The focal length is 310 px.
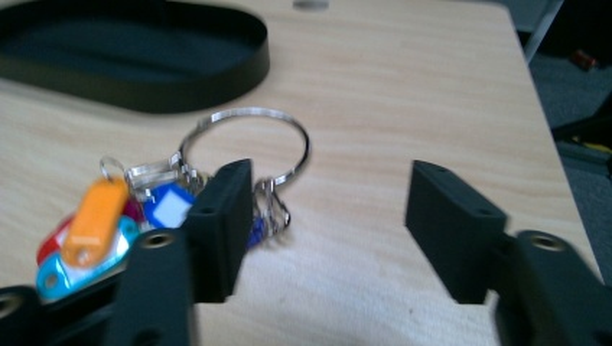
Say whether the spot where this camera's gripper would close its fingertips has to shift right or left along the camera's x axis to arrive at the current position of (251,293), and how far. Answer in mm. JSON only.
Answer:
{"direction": "left", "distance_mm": 34}

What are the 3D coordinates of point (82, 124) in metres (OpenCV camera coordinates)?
(-0.166, -0.036, 0.233)

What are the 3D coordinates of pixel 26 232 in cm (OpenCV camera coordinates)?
(-14.9, 3.2, 16.7)

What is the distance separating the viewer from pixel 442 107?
0.25 metres

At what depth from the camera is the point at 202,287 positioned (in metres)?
0.07

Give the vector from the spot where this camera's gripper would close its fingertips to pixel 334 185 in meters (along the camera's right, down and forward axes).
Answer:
(0.009, 0.001, 0.080)

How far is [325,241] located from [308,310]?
37mm

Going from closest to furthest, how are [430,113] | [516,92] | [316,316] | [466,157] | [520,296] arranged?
[520,296] < [316,316] < [466,157] < [430,113] < [516,92]

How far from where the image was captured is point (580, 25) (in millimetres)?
1360

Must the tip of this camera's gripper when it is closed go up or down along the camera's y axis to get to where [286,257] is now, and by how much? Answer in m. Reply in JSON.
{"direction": "down", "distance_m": 0.036}

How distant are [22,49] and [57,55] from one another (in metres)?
0.04

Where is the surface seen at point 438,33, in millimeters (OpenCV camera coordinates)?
(150, -158, 354)

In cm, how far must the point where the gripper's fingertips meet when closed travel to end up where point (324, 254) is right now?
5.9

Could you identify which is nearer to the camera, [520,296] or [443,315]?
[520,296]

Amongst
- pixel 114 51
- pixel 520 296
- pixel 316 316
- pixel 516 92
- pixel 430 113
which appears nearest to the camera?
pixel 520 296

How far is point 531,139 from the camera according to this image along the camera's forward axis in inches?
8.89

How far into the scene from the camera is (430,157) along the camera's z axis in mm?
211

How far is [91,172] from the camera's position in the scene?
19.8 centimetres

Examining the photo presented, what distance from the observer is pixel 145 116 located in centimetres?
24.0

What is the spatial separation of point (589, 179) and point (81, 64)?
142.3cm

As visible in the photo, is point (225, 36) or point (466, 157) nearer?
point (466, 157)

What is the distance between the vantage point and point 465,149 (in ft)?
0.71

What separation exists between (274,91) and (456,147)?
149 millimetres

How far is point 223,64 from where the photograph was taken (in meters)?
0.30

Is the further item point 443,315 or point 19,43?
point 19,43

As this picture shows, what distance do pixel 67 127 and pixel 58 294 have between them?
0.14 meters

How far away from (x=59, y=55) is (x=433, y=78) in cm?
36.2
